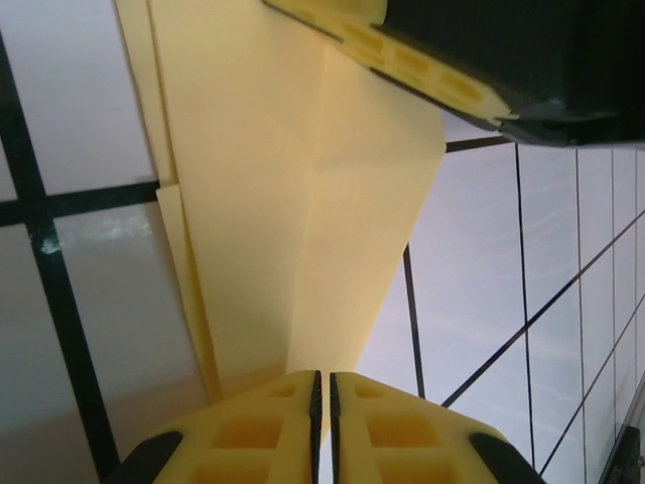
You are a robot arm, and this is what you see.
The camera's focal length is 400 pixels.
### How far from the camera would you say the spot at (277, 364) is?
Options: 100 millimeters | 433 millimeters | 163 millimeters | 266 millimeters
100 millimeters

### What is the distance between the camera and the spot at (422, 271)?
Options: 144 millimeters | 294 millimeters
144 millimeters

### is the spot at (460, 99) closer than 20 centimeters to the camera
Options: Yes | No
Yes

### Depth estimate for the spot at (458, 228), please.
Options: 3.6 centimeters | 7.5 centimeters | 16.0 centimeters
16.0 centimeters

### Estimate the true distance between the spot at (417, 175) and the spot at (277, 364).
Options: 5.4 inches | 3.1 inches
3.1 inches

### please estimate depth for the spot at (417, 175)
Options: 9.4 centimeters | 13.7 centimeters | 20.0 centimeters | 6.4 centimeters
13.7 centimeters

